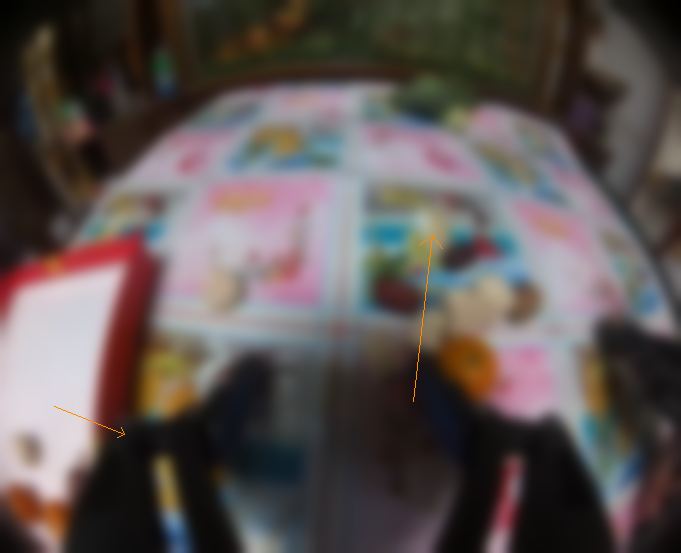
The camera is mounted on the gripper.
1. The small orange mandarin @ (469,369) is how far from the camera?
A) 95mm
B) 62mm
A
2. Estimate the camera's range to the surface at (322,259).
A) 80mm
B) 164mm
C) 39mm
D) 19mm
B
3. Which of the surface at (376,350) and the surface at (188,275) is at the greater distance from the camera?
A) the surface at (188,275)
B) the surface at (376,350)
A
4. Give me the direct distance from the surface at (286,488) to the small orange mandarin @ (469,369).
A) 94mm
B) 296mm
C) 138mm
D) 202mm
A
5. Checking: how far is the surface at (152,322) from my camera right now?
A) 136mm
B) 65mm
A
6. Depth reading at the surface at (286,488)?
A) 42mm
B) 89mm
B
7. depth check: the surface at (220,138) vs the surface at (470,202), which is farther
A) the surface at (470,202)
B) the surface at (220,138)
B
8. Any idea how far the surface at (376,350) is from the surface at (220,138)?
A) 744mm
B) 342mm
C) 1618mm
B
